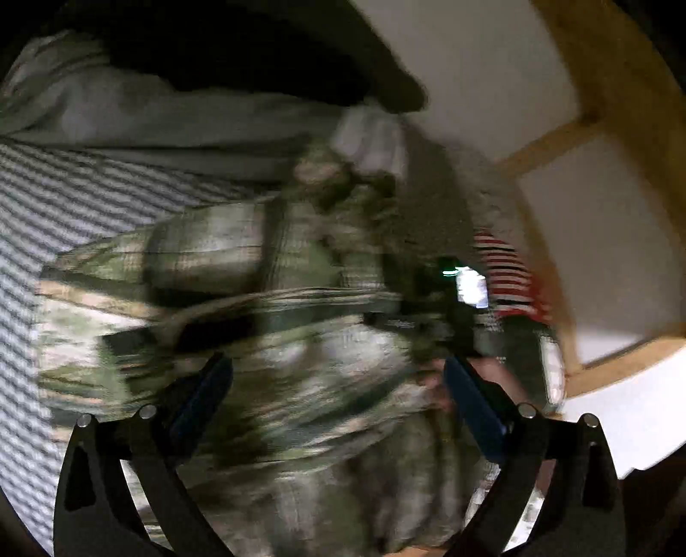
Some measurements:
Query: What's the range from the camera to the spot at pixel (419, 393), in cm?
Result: 15.0 cm
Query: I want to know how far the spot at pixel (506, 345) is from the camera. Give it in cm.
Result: 64.3 cm
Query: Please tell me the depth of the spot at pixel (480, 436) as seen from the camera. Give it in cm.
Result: 7.2 cm
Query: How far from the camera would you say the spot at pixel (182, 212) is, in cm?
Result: 24.4 cm
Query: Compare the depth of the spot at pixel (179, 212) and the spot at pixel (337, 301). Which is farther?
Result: the spot at pixel (179, 212)
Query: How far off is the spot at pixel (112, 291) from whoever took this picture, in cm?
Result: 17.2 cm
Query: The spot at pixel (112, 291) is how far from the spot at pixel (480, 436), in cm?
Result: 27.7 cm
